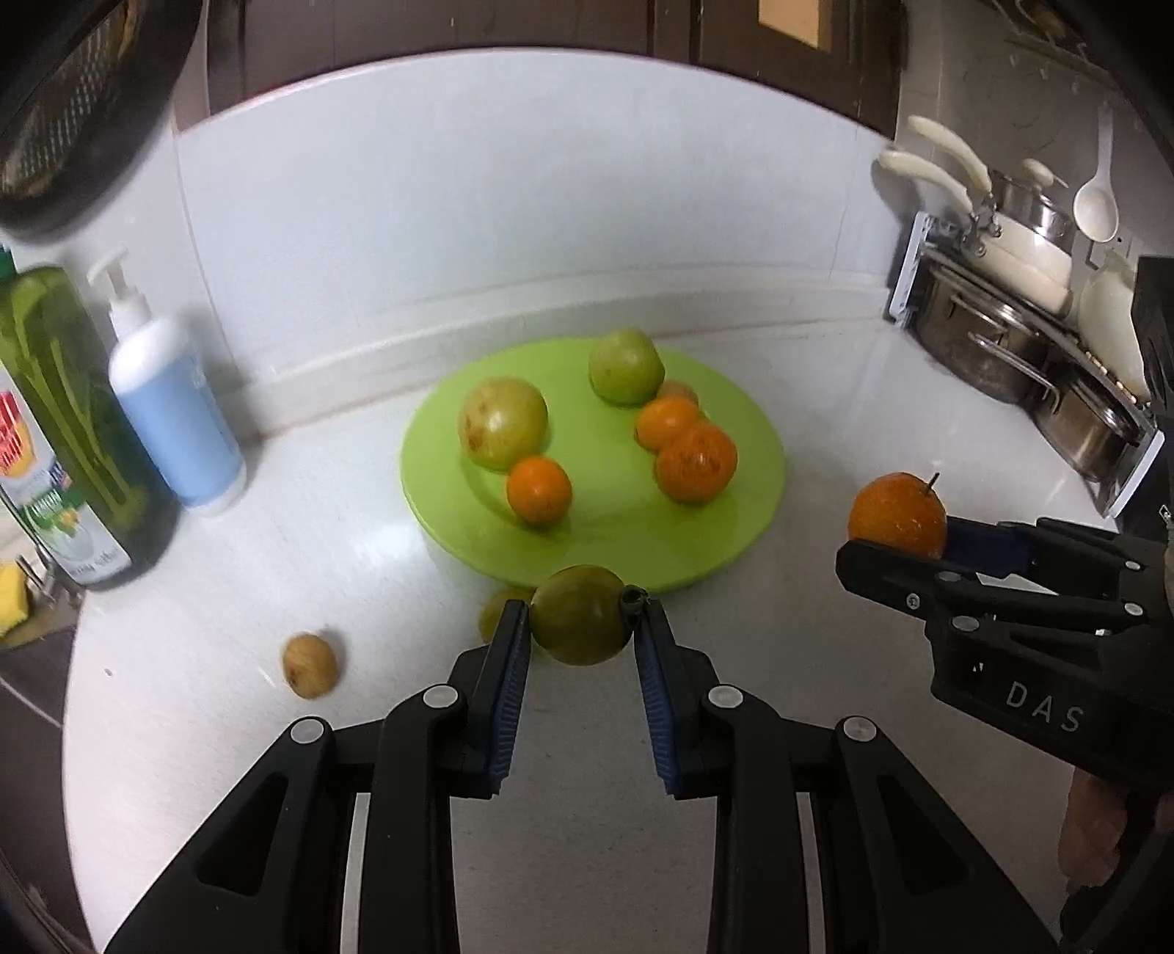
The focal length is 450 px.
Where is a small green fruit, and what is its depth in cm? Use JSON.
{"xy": [579, 615], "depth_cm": 10.7}
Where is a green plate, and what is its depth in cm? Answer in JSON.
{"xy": [763, 478], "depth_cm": 23.4}
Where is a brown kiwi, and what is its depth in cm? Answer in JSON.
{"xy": [310, 664], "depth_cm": 15.2}
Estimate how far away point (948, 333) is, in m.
0.376
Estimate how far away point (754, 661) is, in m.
0.181
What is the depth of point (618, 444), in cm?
27.1
